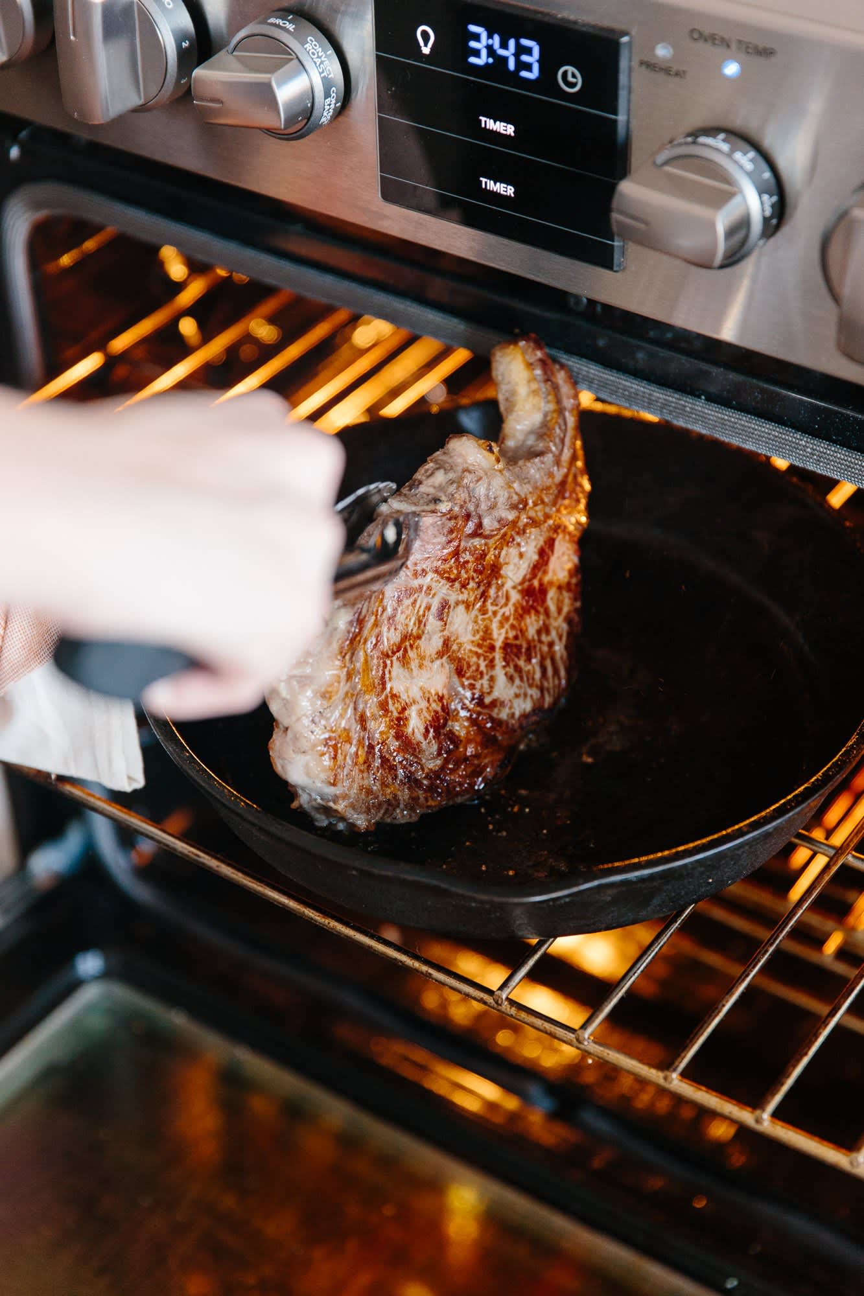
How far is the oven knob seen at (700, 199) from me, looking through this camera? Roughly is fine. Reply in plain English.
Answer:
Around 64 centimetres.
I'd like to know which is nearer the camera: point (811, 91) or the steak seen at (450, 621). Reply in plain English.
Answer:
Point (811, 91) is closest.
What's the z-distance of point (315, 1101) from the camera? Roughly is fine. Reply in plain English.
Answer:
I'd estimate 104 centimetres.
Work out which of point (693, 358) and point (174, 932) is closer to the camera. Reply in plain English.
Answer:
Point (693, 358) is in front.
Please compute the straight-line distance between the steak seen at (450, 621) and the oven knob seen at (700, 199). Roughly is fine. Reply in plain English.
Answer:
My estimate is 23 centimetres.
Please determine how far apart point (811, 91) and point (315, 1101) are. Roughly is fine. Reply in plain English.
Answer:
About 63 centimetres, straight-line.
